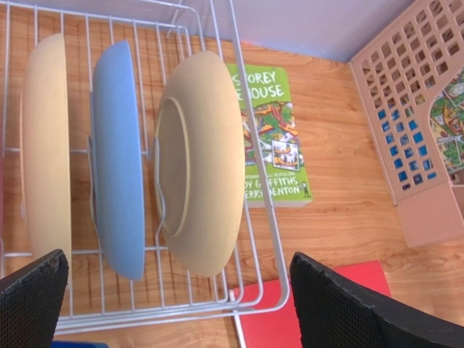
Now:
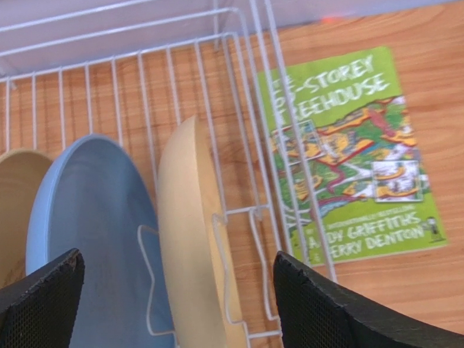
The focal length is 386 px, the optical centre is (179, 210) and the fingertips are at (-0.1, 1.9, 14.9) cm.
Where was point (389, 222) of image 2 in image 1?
[280, 180]
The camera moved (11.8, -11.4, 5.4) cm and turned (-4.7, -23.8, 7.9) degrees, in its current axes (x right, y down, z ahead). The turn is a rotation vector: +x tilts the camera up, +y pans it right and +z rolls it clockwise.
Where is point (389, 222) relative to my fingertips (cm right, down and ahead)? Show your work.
In image 1: (280, 180)
Lens distortion: small
Corrected for the turn = (280, 180) rotated by (4.7, 23.8, -7.9) degrees = (478, 107)
Parallax in y = 107 − 222 = -115 px
Pixels from centre = 107 − 210 = -103 px
Depth = (focal length × move down − pixels from centre × move ahead) ÷ parallax = (386 × (-11.4) − (-103) × 5.4) ÷ (-115) = (-4400.4 − (-556.2)) ÷ (-115) = -3844.2 ÷ (-115) = 33.4 cm
Right of the camera ≈ 18.4 cm
Down from the camera ≈ 1.0 cm
From the fingertips = (right, down, depth) − fingertips = (18.4, 1.0, 33.4) − (-0.1, 1.9, 14.9) = (18.5, -0.9, 18.5) cm
Between the fingers? no
